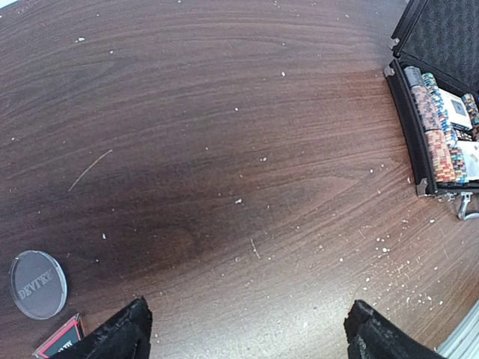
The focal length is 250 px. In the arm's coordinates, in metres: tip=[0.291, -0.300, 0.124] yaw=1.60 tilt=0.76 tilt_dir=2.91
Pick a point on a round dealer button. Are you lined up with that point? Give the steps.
Round dealer button: at (37, 277)
Going straight down, the gripper lands at: (215, 288)
Gap right in the image ≈ -0.160 m
Gap up in the image ≈ -0.007 m (as if seen from straight overhead; perspective puts the point's pixel above the landing spot)
Image right, in the arm's axes = (cos(yaw), sin(yaw)) = (cos(1.60), sin(1.60)) = (-0.029, 1.000)
Image up, in the arm's axes = (-sin(yaw), cos(yaw)) = (-1.000, -0.029)
Move = gap right × image right + gap up × image up = -0.160 × (-0.029, 1.000) + (-0.007) × (-1.000, -0.029) = (0.012, -0.160) m
New position = tip + move = (0.291, -0.300) + (0.012, -0.160) = (0.303, -0.460) m
Distance to move = √(0.012² + (-0.160)²) = 0.160 m
Lined up (within 0.02 m)? 0.160 ≥ 0.02, so no
